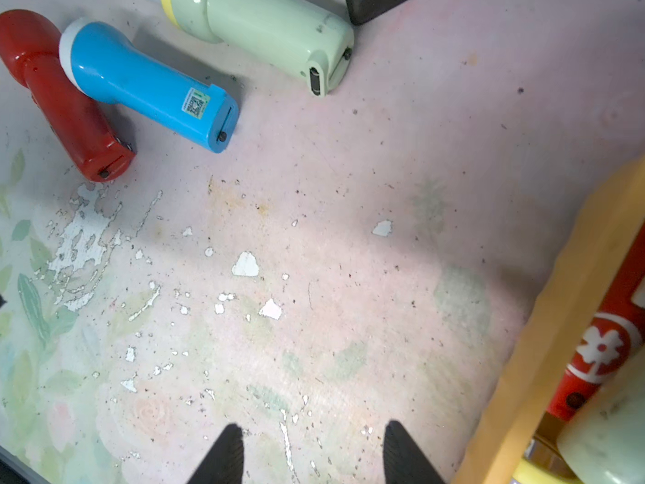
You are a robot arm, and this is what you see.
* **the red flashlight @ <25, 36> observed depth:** 21.9cm
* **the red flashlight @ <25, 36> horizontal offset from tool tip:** left by 20.1cm
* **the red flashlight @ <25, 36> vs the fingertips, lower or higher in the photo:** higher
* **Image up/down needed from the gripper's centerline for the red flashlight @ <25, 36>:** up
